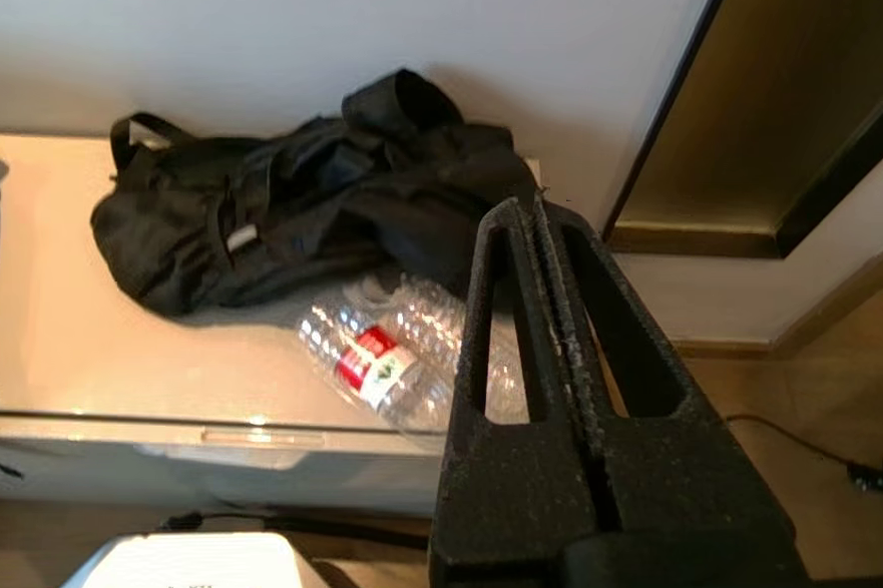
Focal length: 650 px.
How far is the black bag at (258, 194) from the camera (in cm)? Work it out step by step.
True span ~ 44.6 cm
Opposite edges: (97, 206), (531, 176)
Apparent span = sqrt((531 - 97)**2 + (206 - 176)**2) = 435 px
Depth = focal length * true span / apparent span = 650 * 44.6 / 435 = 66.6 cm
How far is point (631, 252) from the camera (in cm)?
99.4
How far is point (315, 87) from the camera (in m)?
0.722
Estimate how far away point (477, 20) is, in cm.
62.6
